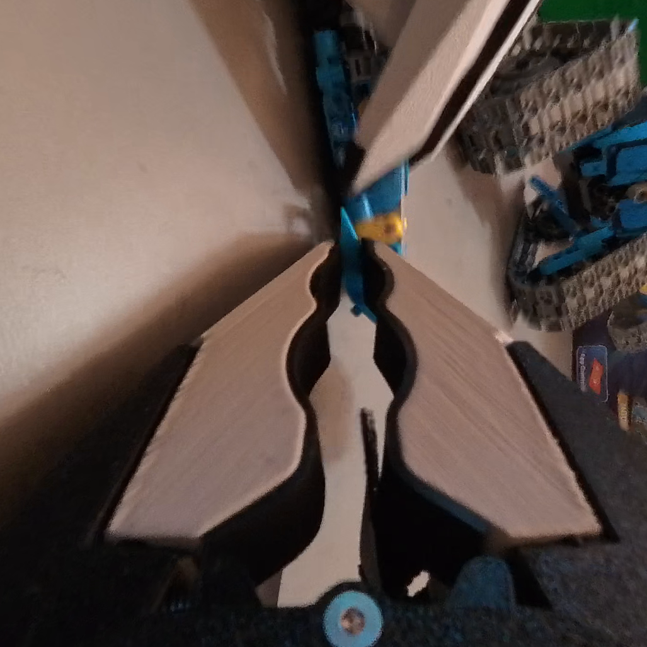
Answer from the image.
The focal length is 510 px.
Which is closer to where the photo was taken from, the spot at (581, 311) or the spot at (91, 380)? Return JSON.
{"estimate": "spot at (91, 380)"}
From where the camera is, is the spot at (283, 113) the more distant one compared to the spot at (201, 234)? Return JSON.
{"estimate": true}
Measure the straight-line distance from the spot at (283, 113) to the spot at (208, 216). Answer in centimetres. Return JSON.
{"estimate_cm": 4.5}
Is the spot at (360, 429) farther from the camera than the spot at (208, 216)? Return JSON.
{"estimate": true}
Give me the depth of the spot at (164, 390). Answer in centimetres. Return JSON.
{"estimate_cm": 8.8}
How much distance lies between the spot at (581, 311) and the spot at (201, 234), point to point (centimetres)? Return JSON.
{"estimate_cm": 25.8}
